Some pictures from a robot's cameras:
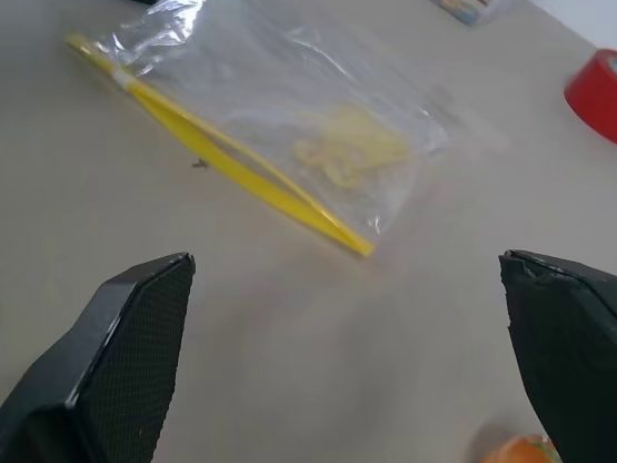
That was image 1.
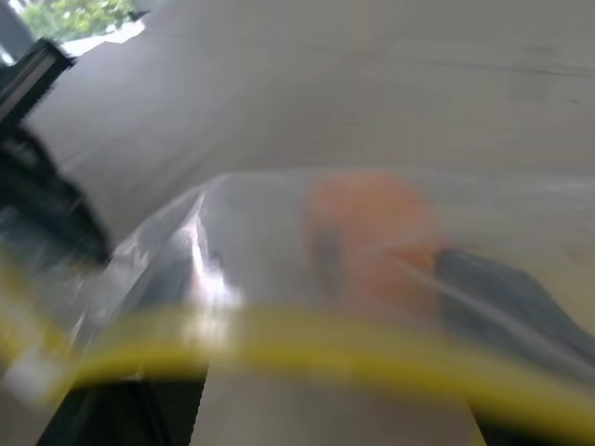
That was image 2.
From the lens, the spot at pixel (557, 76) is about 193 mm away.
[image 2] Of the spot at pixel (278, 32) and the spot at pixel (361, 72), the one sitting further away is the spot at pixel (278, 32).
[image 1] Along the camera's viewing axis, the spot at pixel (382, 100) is 324 mm out.
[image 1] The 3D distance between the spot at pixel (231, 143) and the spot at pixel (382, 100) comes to 134 mm.
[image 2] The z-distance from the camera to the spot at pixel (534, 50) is 213 mm.
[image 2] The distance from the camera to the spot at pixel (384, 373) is 115 mm.
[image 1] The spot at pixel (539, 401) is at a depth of 81 mm.
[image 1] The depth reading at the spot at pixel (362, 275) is 220 mm.
